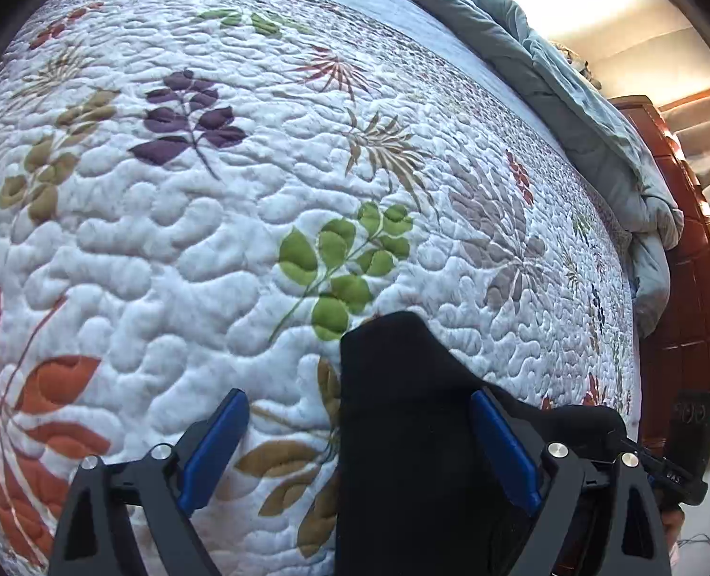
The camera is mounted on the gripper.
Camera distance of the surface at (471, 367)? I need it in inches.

Estimated at 7.2 in.

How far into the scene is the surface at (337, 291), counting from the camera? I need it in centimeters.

That's 15.0 cm.

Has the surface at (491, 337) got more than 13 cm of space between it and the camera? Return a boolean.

true

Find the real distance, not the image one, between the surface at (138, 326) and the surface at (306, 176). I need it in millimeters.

Estimated: 118 mm.

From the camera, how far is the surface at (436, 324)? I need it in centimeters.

Maybe 17.7 cm.

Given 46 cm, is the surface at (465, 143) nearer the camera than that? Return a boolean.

true

